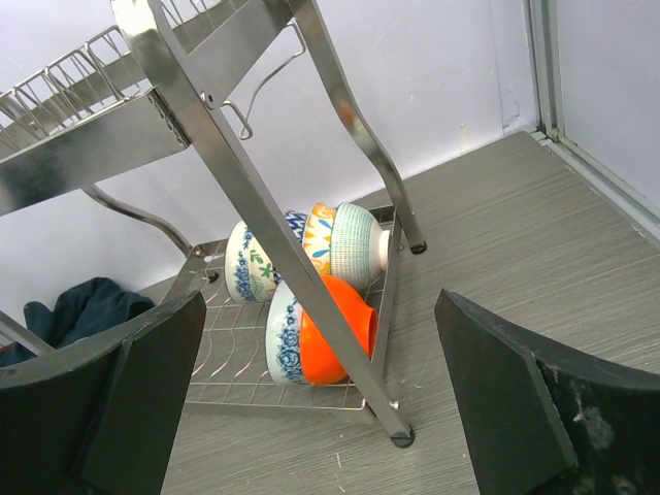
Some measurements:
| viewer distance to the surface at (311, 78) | 61.5 cm |
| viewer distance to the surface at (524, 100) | 65.6 cm |
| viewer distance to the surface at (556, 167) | 56.2 cm |
